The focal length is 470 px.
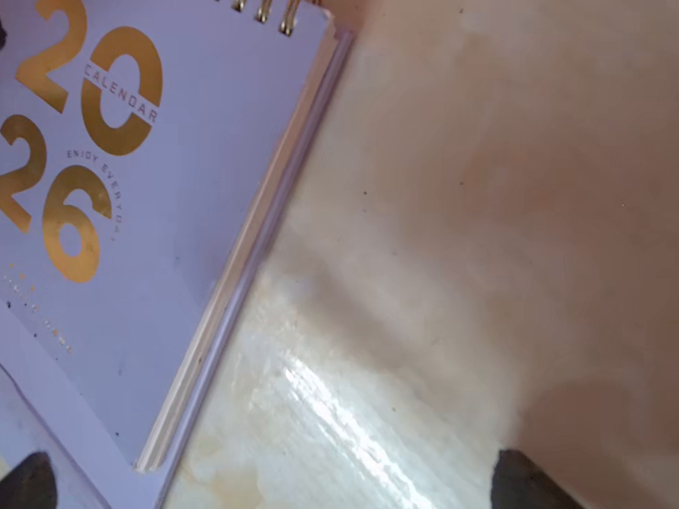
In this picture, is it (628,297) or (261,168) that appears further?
(261,168)

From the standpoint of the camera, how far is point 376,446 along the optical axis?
0.127 meters

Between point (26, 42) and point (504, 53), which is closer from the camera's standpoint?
point (504, 53)

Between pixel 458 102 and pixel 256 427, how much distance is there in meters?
0.100

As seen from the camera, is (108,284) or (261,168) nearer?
(261,168)

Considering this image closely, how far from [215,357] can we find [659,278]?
110 millimetres

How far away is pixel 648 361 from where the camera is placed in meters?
0.103

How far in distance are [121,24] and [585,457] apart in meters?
0.159

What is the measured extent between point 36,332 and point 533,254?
0.552 feet

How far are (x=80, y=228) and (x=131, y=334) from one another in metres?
0.038

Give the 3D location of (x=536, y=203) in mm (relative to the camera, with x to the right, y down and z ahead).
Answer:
(40, -11, 106)

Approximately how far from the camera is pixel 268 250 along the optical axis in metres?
0.131

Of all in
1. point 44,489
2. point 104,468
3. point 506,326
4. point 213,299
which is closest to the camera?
point 44,489

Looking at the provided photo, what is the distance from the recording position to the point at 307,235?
126 millimetres

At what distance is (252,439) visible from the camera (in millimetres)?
141

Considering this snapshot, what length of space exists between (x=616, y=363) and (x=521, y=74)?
5.8 centimetres

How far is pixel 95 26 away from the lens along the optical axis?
0.442ft

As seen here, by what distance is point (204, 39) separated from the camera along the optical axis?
0.124 meters

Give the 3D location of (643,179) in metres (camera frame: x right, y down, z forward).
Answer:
(0.057, -0.014, 0.099)

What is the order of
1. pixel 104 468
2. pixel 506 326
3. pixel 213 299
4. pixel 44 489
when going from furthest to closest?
1. pixel 104 468
2. pixel 213 299
3. pixel 506 326
4. pixel 44 489

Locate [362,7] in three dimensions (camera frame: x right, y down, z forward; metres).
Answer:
(0.005, -0.057, 0.113)

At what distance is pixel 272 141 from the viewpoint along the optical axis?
123 mm

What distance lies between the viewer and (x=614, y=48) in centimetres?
9.8
